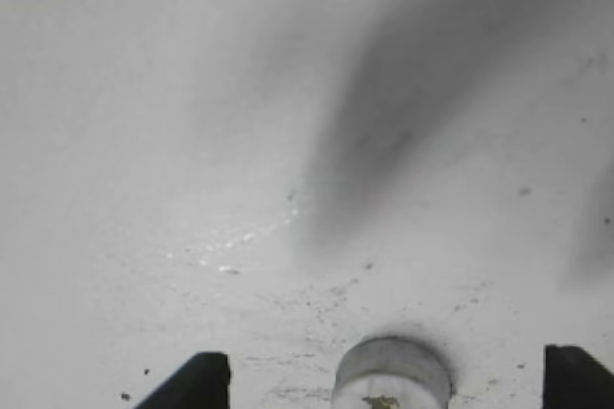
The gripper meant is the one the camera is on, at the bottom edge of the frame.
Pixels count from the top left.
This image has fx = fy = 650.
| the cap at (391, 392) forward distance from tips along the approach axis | 1.1in. |
